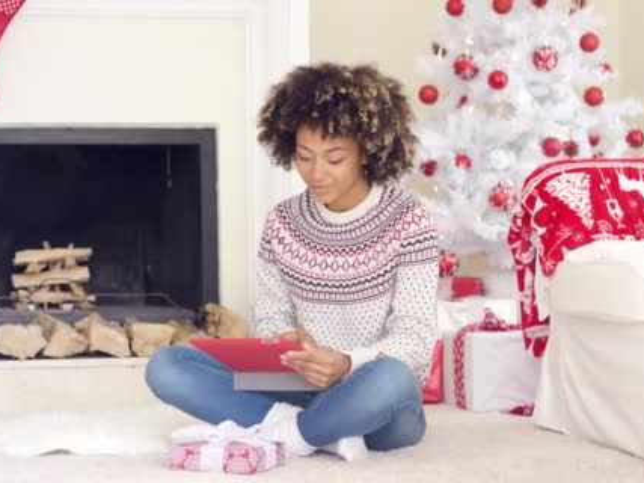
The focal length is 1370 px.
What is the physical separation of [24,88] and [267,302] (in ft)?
4.00

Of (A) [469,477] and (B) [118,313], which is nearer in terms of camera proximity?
(A) [469,477]

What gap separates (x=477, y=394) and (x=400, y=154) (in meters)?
0.84

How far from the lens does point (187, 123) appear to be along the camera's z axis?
357cm

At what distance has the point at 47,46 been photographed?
3529 millimetres

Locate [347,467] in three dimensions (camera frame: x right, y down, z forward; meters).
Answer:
(0.04, 0.39, 2.37)

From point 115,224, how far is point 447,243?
94 centimetres

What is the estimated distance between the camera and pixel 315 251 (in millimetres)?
2561

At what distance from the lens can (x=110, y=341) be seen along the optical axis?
3403 mm

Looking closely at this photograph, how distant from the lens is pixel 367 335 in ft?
8.33

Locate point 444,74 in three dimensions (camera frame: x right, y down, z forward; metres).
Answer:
(0.36, -0.49, 4.04)

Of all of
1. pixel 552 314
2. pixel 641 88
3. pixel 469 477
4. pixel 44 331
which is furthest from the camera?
pixel 641 88

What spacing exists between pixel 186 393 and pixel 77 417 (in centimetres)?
45

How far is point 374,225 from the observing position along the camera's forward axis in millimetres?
2527

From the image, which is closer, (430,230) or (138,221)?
(430,230)

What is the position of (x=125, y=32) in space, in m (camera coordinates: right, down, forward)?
(-0.51, -0.54, 3.55)

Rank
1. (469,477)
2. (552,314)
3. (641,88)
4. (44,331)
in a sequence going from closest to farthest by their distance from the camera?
1. (469,477)
2. (552,314)
3. (44,331)
4. (641,88)

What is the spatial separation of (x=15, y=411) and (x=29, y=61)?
89 cm

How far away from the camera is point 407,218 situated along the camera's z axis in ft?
8.22

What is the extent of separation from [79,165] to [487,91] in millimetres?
1184

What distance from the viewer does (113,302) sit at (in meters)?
3.76

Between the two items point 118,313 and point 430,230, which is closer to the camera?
point 430,230

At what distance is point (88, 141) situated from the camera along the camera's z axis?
11.6 feet
